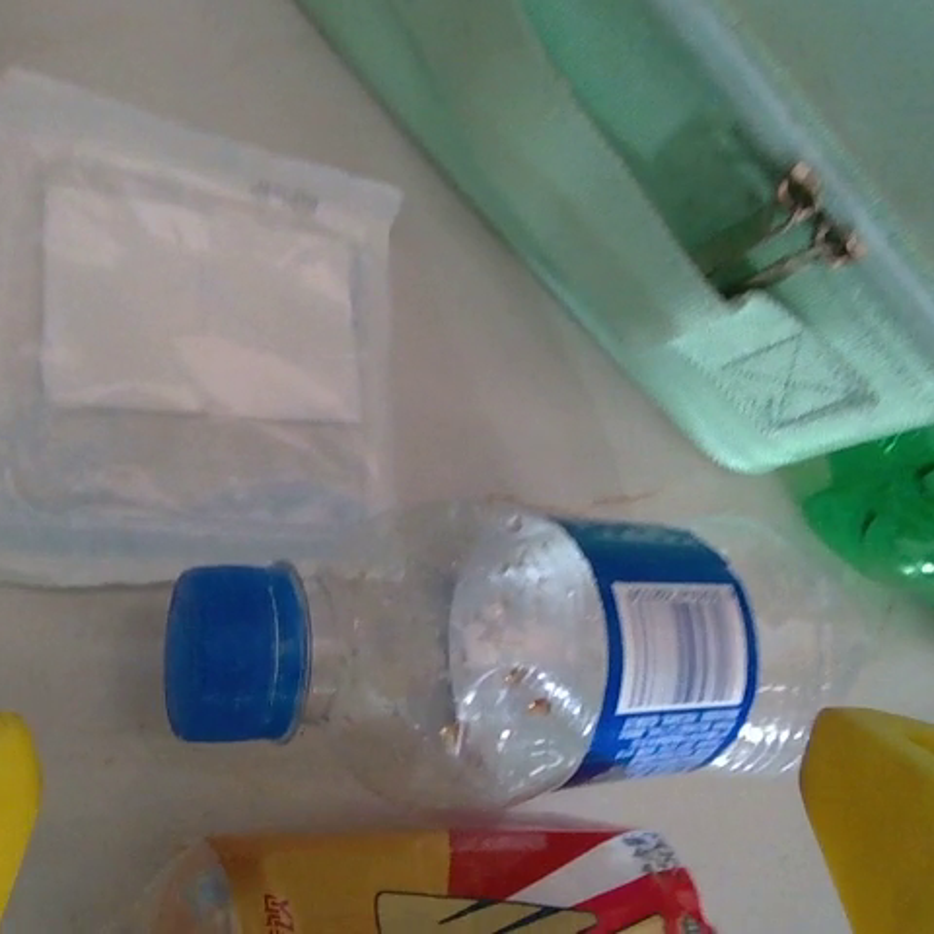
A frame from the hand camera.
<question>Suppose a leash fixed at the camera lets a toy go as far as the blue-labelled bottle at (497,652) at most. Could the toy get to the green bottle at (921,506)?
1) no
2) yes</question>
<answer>1</answer>
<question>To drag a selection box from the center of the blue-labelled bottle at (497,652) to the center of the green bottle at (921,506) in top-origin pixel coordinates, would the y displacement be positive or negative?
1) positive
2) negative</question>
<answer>2</answer>
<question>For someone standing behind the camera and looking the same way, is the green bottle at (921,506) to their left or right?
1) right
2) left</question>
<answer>1</answer>
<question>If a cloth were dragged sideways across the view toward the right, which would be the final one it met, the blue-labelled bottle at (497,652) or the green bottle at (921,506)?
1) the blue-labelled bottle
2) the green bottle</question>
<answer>2</answer>
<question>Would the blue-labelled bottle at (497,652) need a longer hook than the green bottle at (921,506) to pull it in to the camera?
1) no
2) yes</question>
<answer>1</answer>
